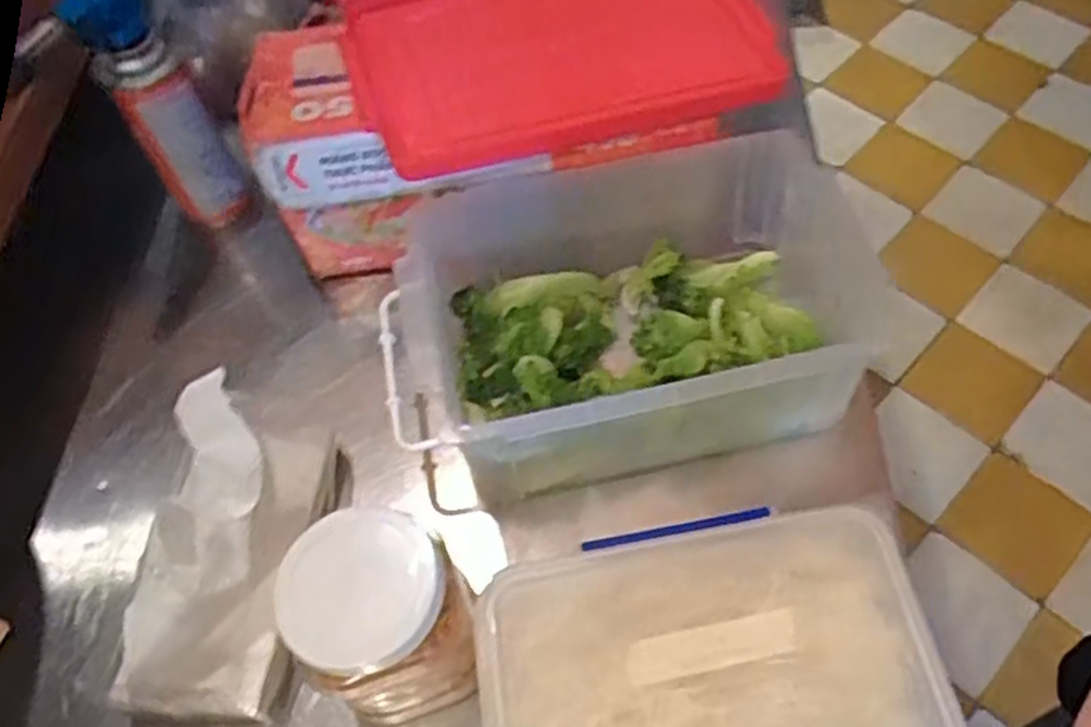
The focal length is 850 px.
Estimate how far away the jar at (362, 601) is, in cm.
49.9
